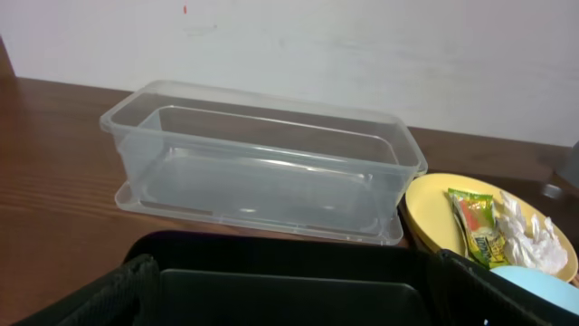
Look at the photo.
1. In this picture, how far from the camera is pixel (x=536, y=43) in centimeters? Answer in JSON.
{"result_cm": 52.5}
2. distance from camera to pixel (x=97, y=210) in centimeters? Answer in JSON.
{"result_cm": 31.7}
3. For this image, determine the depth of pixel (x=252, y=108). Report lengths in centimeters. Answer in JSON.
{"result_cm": 38.3}
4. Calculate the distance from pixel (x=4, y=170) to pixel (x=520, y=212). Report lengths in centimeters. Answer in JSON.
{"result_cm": 63.8}
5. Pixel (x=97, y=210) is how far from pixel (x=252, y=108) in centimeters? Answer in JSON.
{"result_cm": 21.3}
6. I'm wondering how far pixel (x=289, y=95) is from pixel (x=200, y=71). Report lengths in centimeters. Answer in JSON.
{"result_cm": 17.9}
